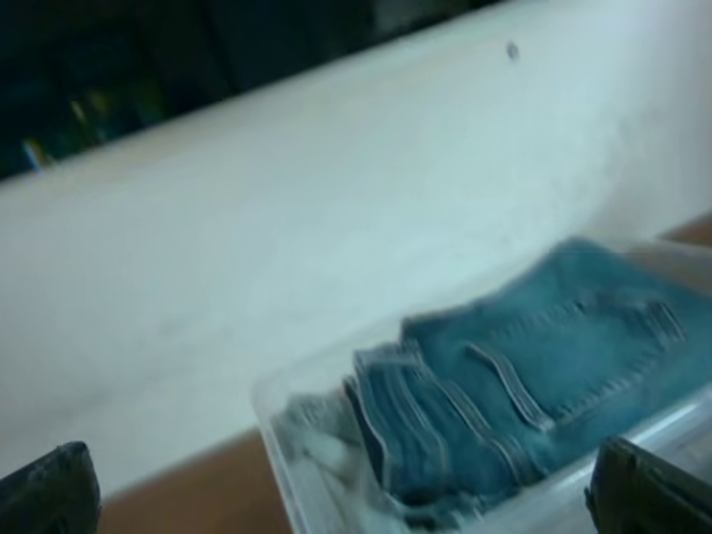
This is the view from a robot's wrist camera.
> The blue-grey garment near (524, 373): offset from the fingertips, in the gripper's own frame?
right by 13.6 centimetres, down by 16.3 centimetres and forward by 25.4 centimetres
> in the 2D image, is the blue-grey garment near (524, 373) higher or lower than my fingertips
higher
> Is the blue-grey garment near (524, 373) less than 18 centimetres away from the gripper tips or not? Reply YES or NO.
NO
